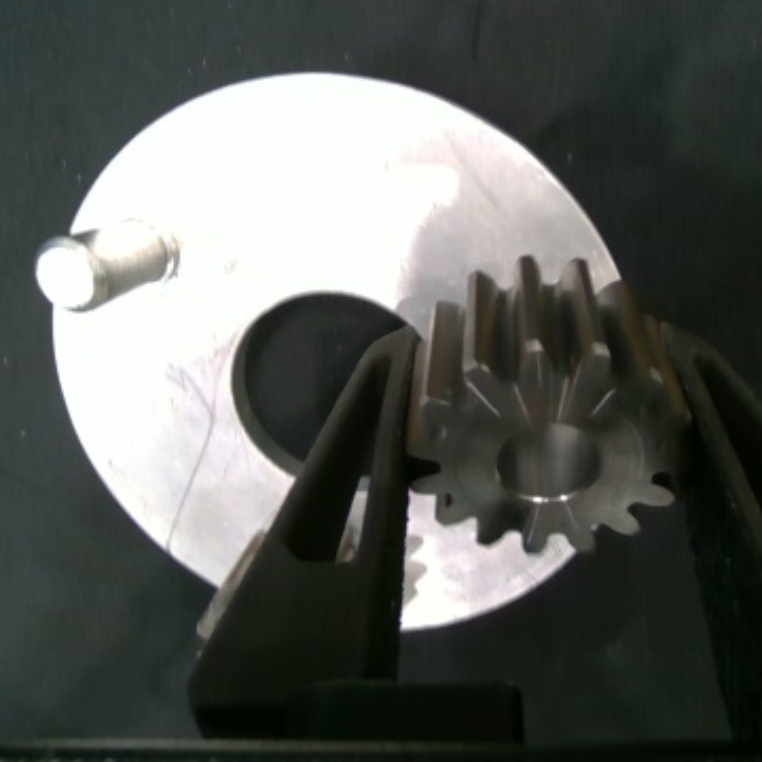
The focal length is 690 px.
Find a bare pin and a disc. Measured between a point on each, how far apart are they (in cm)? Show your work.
Bare pin: at (102, 267), depth: about 12.6 cm
Disc: at (271, 191), depth: about 14.4 cm
Gap in the image plane: about 3.2 cm
Depth gap = 14.4 - 12.6 = 1.8 cm
Straight-line distance = sqrt(gap in the image plane^2 + depth gap^2) = sqrt(3.2^2 + 1.8^2) = 3.7 cm
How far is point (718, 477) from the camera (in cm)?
8.7
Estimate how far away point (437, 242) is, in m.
0.14
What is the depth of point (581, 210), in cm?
14.0
